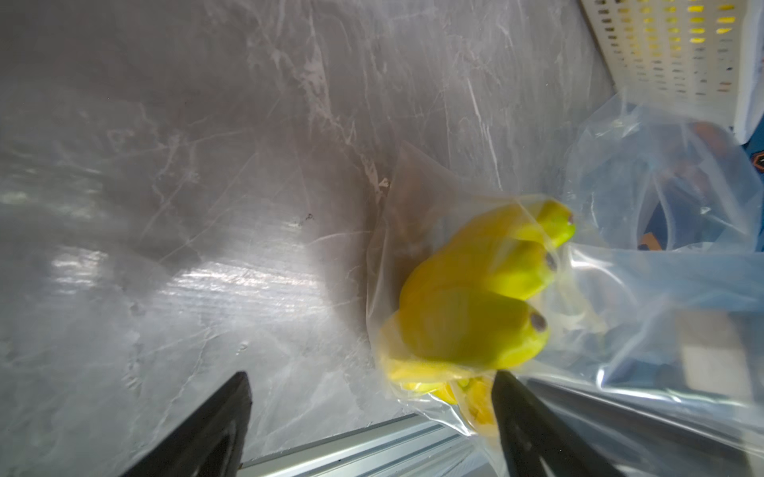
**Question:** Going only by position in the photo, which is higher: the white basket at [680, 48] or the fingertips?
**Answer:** The white basket at [680, 48].

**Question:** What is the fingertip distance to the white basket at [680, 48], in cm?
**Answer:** Approximately 30.9 cm.

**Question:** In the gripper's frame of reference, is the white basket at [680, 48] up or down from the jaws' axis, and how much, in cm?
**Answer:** 11.4 cm up.

